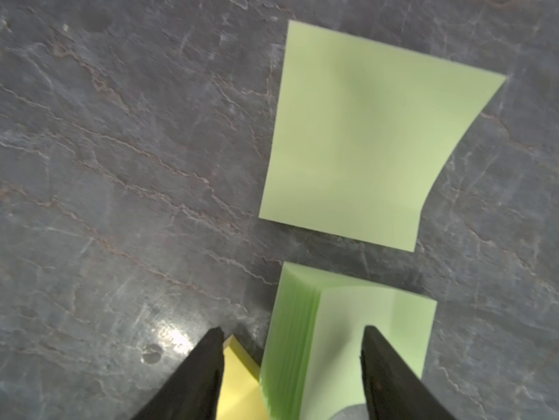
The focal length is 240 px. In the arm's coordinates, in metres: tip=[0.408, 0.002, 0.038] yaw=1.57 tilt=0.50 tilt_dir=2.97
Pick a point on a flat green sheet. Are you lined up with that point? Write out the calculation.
Flat green sheet: pixel (358, 139)
Going straight down, the gripper lands at: (284, 325)
Offset right in the picture ≈ 0.033 m
Offset up in the picture ≈ 0.080 m
Picture right, in the arm's axes = (cos(yaw), sin(yaw)) = (cos(1.57), sin(1.57)) = (0.001, 1.000)
Picture up, in the arm's axes = (-sin(yaw), cos(yaw)) = (-1.000, 0.001)
Move = offset right * picture right + offset up * picture up = 0.033 * (0.001, 1.000) + 0.080 * (-1.000, 0.001) = (-0.080, 0.033) m
New position = tip + move = (0.408, 0.002) + (-0.080, 0.033) = (0.328, 0.035) m
Distance to move = sqrt((-0.080)^2 + 0.033^2) = 0.087 m
Lined up (within 0.02 m)? 0.087 >= 0.02, so no
